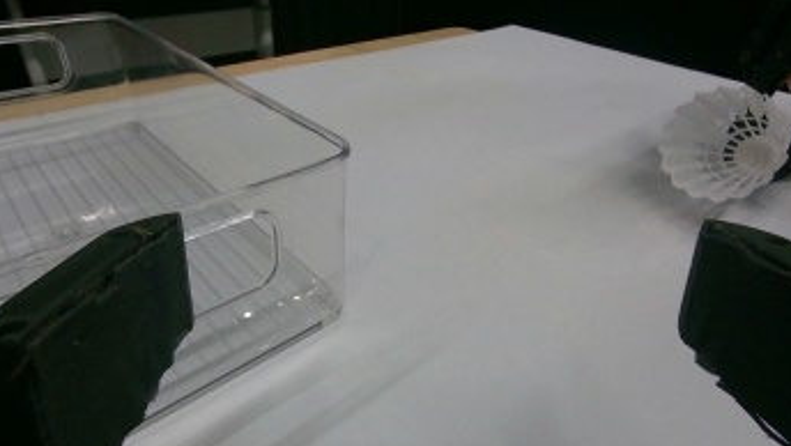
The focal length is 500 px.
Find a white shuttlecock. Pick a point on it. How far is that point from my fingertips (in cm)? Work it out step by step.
Where the fingertips would meet: pixel (431, 249), depth: about 11.4 cm
White shuttlecock: pixel (725, 141), depth: about 30.3 cm
Ahead = object depth - fingertip depth = 30.3 - 11.4 = 18.9 cm
Right of the fingertips: about 19.6 cm
Down from the fingertips: about -5.4 cm
Straight-line distance = sqrt(ahead^2 + right^2 + down^2) = sqrt(18.9^2 + 19.6^2 + (-5.4)^2) = 27.8 cm
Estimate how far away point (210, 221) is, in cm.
14.8
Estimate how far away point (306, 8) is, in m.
1.527
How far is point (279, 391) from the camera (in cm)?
18.1
